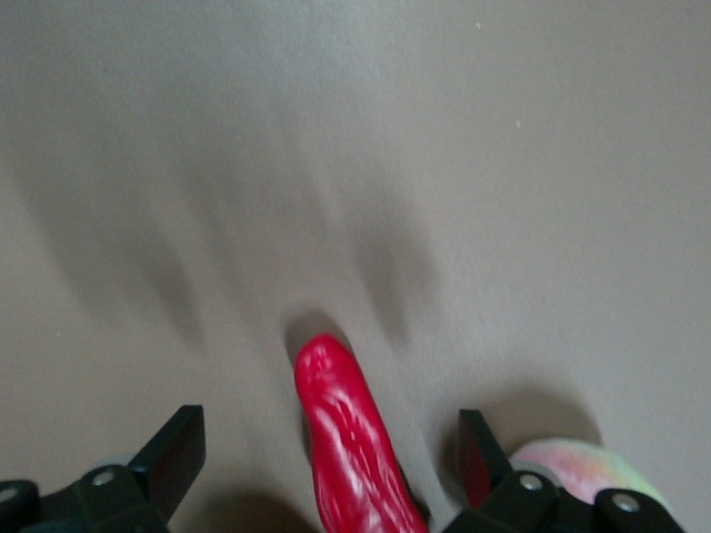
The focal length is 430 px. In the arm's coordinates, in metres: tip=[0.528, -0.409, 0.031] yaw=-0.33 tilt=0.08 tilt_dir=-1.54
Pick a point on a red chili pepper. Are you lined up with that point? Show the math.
Red chili pepper: at (361, 491)
Spot straight below the gripper: (333, 415)
Offset right in the picture ≈ 0.011 m
Offset up in the picture ≈ -0.032 m
Picture right, in the arm's axes = (cos(yaw), sin(yaw)) = (cos(-0.33), sin(-0.33)) = (0.946, -0.324)
Picture up, in the arm's axes = (-sin(yaw), cos(yaw)) = (0.324, 0.946)
Move = offset right · picture right + offset up · picture up = 0.011 · (0.946, -0.324) + (-0.032) · (0.324, 0.946) = (0.000, -0.034) m
New position = tip + move = (0.528, -0.409) + (0.000, -0.034) = (0.528, -0.443) m
Length of the move = √(0.000² + (-0.034)²) = 0.034 m
Lined up (within 0.02 m)? 0.034 ≥ 0.02, so no
